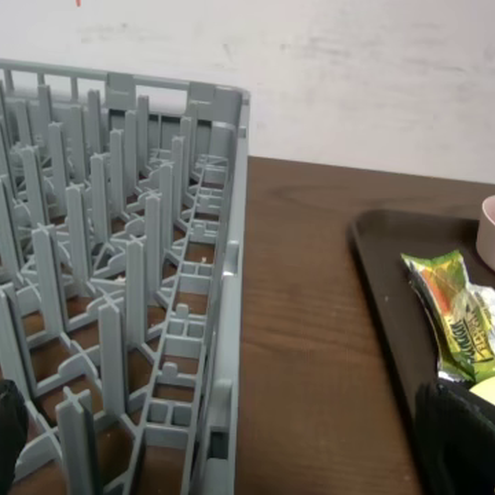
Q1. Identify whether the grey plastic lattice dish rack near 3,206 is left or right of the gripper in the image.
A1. Left.

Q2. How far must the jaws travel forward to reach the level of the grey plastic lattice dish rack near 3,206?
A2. 210 mm.

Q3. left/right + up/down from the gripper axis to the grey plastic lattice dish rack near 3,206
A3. 143 mm left and 35 mm down.

